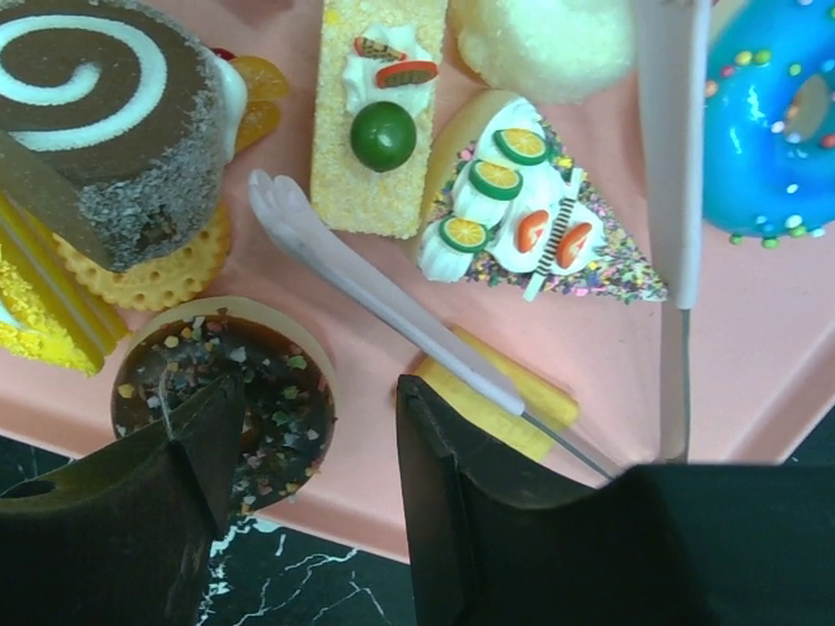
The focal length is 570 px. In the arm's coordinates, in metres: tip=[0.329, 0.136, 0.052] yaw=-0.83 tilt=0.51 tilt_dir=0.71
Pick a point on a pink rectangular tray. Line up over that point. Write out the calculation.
Pink rectangular tray: pixel (795, 313)
Where the gripper would land: (316, 365)
Offset right in the picture ≈ 0.160 m
Offset up in the picture ≈ 0.004 m
Picture right, in the arm's axes = (cos(yaw), sin(yaw)) = (cos(-0.83), sin(-0.83)) = (0.675, -0.738)
Picture up, in the arm's axes = (-sin(yaw), cos(yaw)) = (0.738, 0.675)
Move = offset right × picture right + offset up × picture up = 0.160 × (0.675, -0.738) + 0.004 × (0.738, 0.675) = (0.111, -0.115) m
Target = tip + move = (0.329, 0.136) + (0.111, -0.115) = (0.440, 0.021) m
Length of the move = √(0.111² + (-0.115)²) = 0.160 m
Lined up before the move (within 0.02 m)? 0.160 ≥ 0.02, so no
